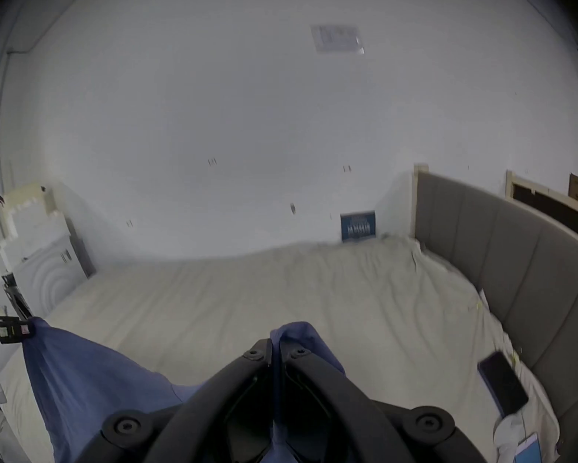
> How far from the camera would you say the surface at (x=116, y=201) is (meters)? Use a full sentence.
The range from the camera to the surface at (x=116, y=201) is 0.986 metres.
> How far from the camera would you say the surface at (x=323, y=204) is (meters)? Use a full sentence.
The range from the camera to the surface at (x=323, y=204) is 0.985 metres.
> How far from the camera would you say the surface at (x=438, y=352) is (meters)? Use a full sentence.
The range from the camera to the surface at (x=438, y=352) is 0.342 metres.
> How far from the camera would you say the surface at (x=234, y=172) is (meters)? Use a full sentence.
The range from the camera to the surface at (x=234, y=172) is 0.939 metres.
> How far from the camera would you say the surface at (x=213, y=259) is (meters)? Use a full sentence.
The range from the camera to the surface at (x=213, y=259) is 1.009 metres.
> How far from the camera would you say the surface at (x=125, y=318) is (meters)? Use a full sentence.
The range from the camera to the surface at (x=125, y=318) is 0.595 metres.
